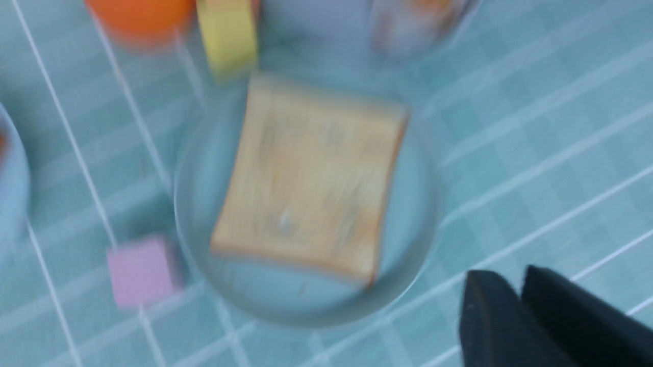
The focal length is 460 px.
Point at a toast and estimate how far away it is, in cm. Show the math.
Position in the image: (302, 213)
Opposite edges: (235, 163), (387, 193)
Span in the image = √((387 - 235)² + (193 - 163)²) = 155 px
True span ≈ 10.1 cm
Distance from the camera = focal length · true span / span in the image = 460 · 10.1 / 155 = 30.0 cm
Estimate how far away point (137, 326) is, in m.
0.316
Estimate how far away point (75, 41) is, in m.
0.356
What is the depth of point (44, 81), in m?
0.349
